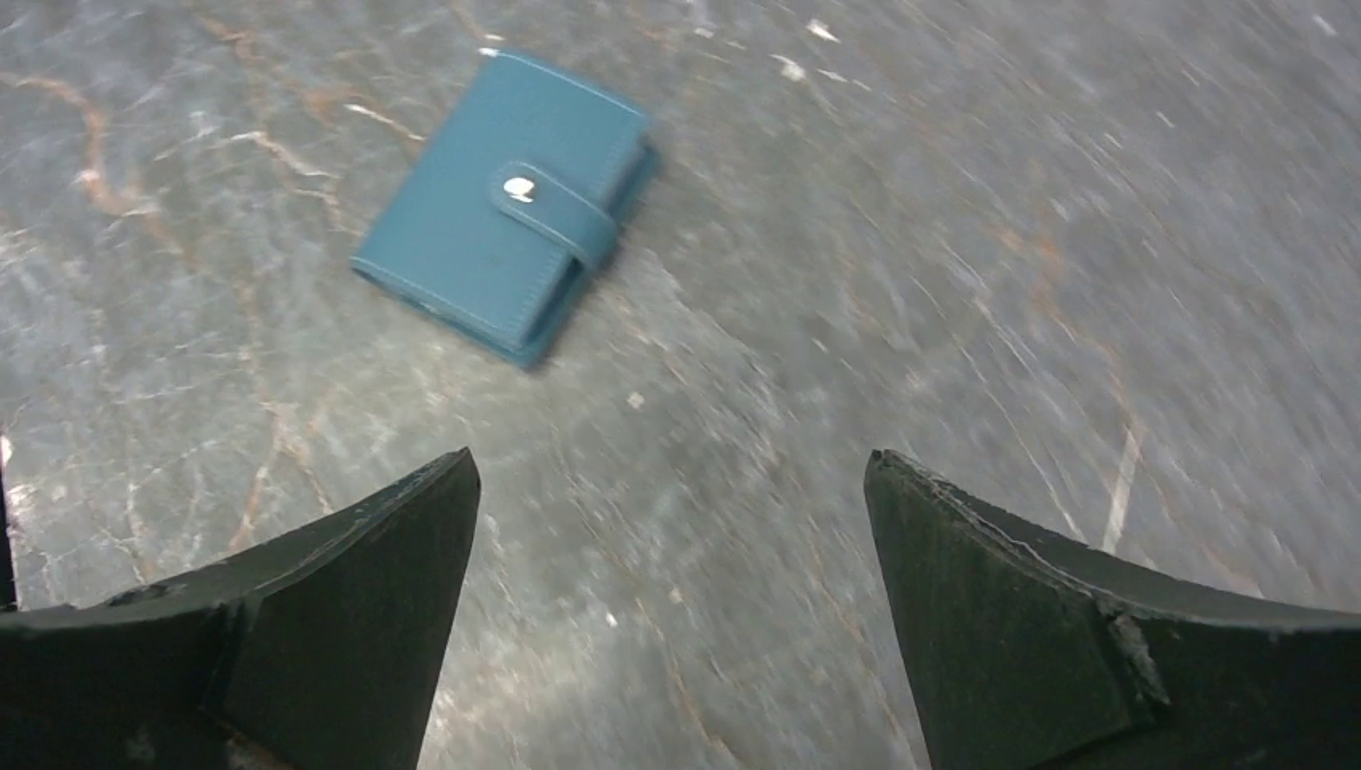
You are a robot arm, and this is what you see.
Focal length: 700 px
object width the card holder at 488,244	0.080 meters
